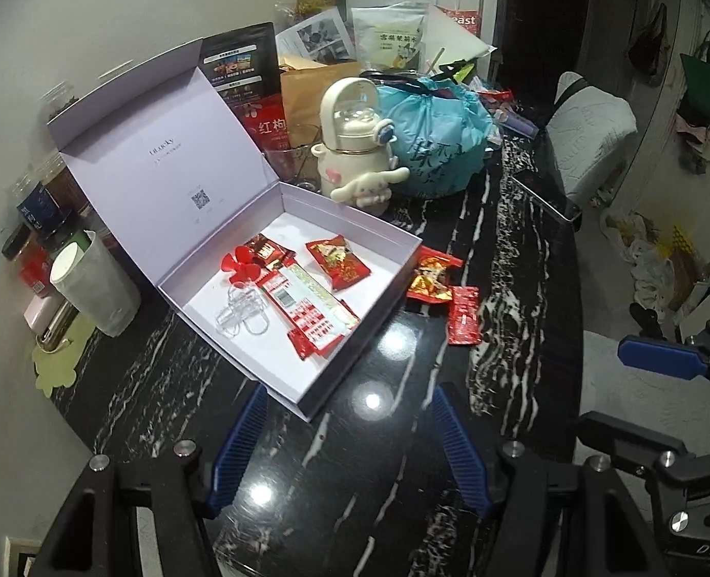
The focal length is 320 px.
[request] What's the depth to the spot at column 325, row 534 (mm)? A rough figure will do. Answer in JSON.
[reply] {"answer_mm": 221}
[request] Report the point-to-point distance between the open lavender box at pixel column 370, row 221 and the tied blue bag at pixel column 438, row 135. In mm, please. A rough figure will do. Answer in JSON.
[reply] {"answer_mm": 156}
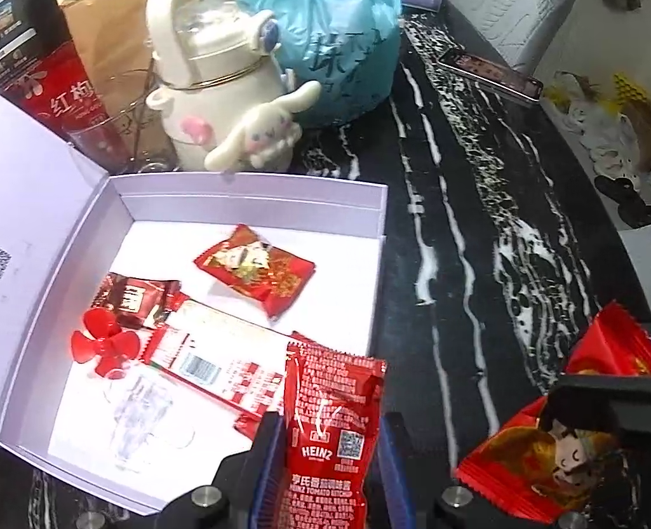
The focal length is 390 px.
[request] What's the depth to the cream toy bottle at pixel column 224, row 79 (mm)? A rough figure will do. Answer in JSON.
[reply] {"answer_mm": 232}
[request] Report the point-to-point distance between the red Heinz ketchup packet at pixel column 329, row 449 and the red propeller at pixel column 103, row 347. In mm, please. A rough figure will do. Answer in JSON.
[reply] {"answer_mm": 194}
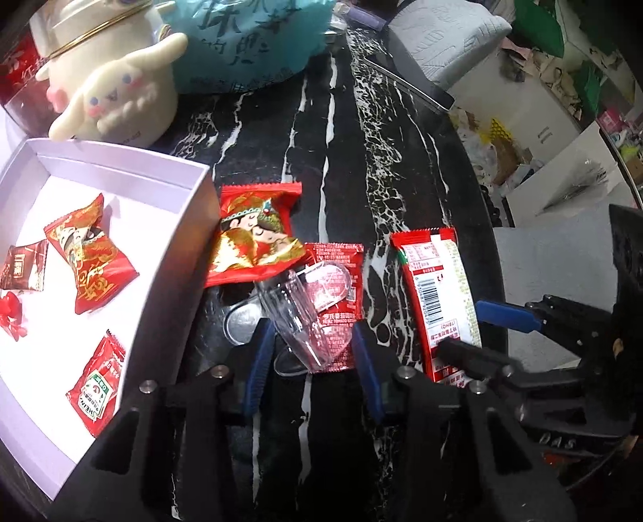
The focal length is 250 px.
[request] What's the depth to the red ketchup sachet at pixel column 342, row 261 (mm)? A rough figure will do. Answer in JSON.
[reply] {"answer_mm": 145}
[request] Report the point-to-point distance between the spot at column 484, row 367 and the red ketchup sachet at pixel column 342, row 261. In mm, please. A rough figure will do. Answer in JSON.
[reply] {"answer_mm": 103}
